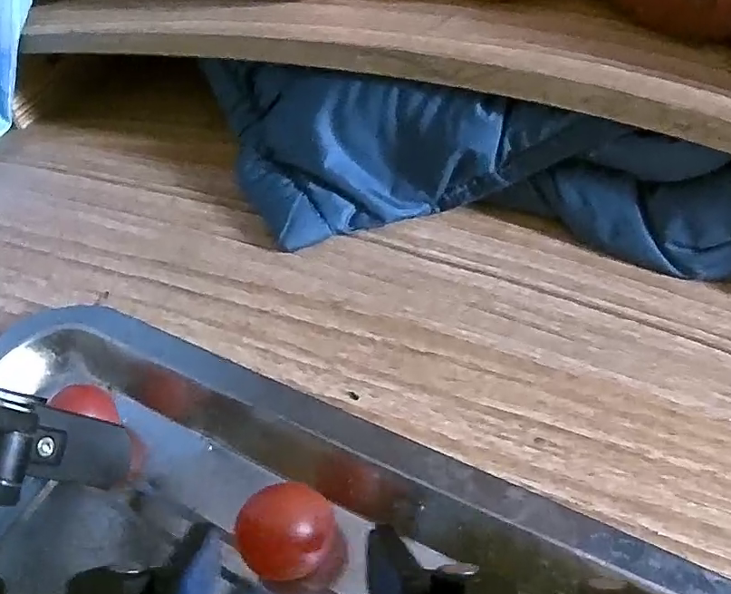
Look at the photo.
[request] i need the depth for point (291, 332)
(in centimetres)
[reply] 22.7 centimetres
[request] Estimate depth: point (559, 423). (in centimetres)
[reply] 19.3 centimetres
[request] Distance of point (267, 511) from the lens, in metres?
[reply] 0.139 metres
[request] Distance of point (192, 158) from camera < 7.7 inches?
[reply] no
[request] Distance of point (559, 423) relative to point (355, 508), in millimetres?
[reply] 66 millimetres
